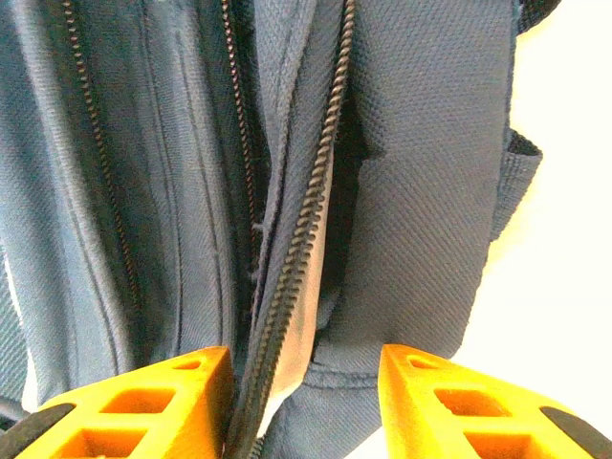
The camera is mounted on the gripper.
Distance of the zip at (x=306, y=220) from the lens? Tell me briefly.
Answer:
About 77 millimetres from the camera.
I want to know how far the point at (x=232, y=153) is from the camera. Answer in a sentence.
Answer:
It's 102 millimetres away.
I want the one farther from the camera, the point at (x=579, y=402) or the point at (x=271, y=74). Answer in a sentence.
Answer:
The point at (x=579, y=402) is the farther one.
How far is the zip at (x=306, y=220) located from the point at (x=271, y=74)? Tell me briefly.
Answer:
About 31 millimetres.
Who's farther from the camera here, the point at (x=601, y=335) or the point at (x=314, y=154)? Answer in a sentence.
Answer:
The point at (x=601, y=335) is deeper.
